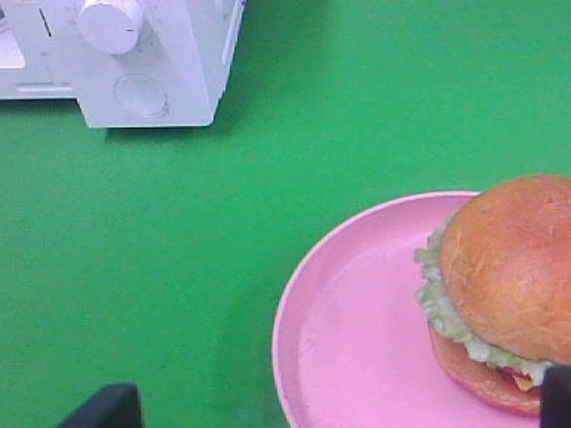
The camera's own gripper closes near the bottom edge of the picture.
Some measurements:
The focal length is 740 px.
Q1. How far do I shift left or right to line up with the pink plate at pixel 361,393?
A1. Close to 0.021 m right.

